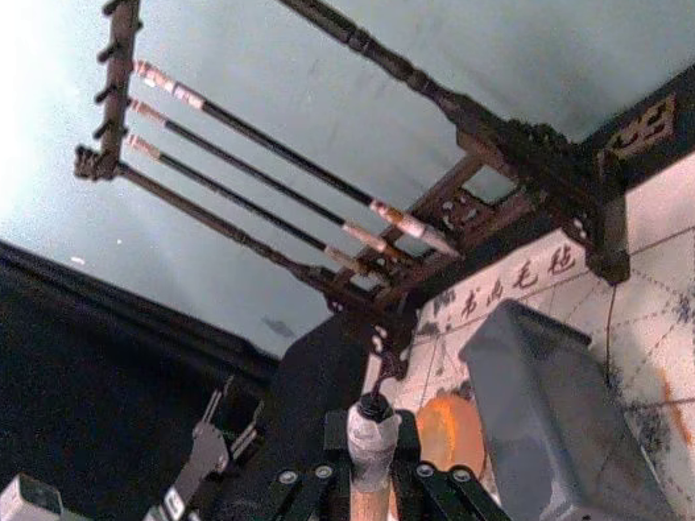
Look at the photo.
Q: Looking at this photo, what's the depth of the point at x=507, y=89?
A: It's 0.418 m away.
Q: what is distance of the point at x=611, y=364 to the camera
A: About 0.283 m.
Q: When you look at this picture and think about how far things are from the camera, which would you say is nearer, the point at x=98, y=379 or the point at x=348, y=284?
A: The closer one is the point at x=348, y=284.
